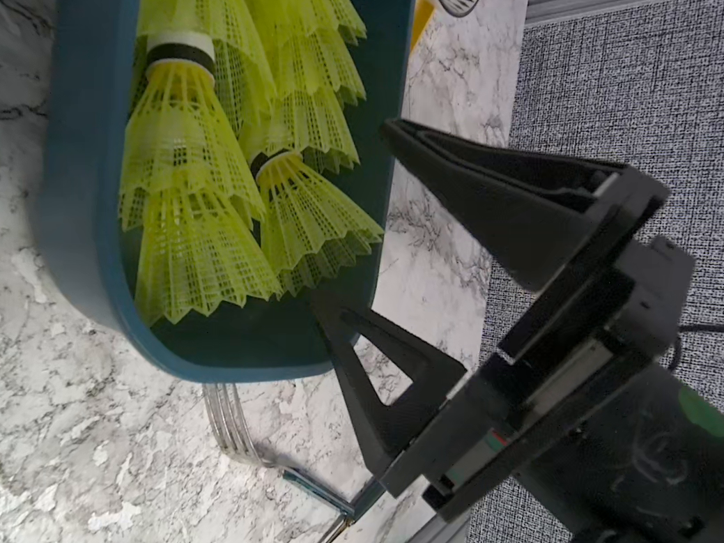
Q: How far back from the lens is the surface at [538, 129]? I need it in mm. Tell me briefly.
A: Close to 808 mm.
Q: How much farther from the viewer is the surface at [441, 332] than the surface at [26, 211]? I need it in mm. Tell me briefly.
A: About 409 mm further away.
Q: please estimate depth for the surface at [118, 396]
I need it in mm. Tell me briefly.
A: 191 mm or so.
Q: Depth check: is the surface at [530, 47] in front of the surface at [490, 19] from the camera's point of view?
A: no
